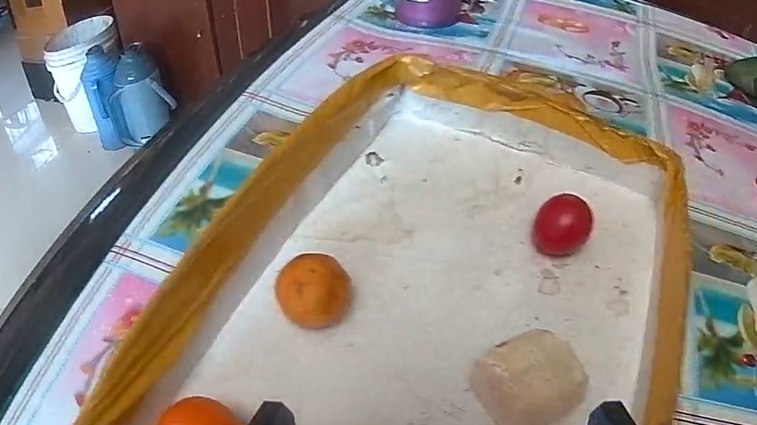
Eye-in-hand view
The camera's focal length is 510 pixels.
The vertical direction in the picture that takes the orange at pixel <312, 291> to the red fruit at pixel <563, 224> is up.
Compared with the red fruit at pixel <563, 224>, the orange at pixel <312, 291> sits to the left in the photo.
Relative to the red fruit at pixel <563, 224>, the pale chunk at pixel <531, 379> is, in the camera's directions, 1.1 in to the left, 2.4 in down and 2.6 in back.
